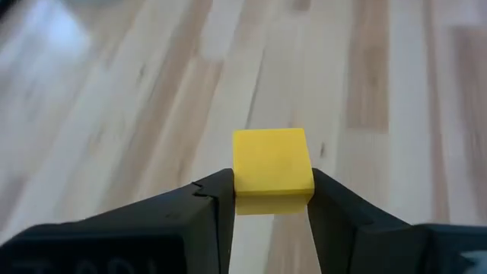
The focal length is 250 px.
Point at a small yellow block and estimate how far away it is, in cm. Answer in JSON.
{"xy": [273, 155], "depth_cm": 9.9}
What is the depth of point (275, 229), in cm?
20.7
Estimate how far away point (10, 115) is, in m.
0.311
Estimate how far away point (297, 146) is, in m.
0.100
